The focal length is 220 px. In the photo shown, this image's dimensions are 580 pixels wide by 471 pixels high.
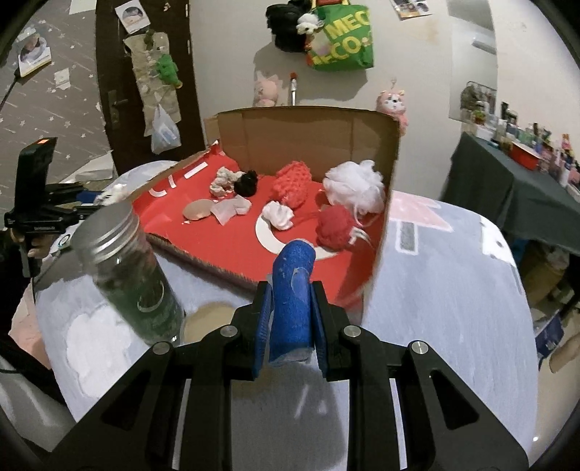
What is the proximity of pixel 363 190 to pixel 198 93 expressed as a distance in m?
1.74

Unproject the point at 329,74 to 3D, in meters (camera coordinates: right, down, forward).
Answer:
(0.235, -0.886, 1.021)

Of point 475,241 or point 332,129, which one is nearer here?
point 475,241

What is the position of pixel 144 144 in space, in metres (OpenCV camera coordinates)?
(-0.938, -0.568, 1.166)

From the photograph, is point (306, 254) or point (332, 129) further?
point (332, 129)

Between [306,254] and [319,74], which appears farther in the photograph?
[319,74]

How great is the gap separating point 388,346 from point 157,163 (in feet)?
2.44

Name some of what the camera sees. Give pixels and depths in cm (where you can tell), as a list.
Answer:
- black pom (247,183): 35.9 cm
- blue foam roll (292,290): 10.6 cm
- cluttered side table (515,188)

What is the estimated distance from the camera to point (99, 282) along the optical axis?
0.356ft

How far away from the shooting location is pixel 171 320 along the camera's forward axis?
158mm

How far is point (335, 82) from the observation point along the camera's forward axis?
104.2cm

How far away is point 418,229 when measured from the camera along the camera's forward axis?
0.28 meters

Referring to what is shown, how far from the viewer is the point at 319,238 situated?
258 millimetres

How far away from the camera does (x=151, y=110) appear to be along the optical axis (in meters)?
1.08

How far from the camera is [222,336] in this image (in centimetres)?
7.1

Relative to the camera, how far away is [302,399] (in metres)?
0.13

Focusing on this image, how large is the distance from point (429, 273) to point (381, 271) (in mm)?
61

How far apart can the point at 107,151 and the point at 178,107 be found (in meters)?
0.63
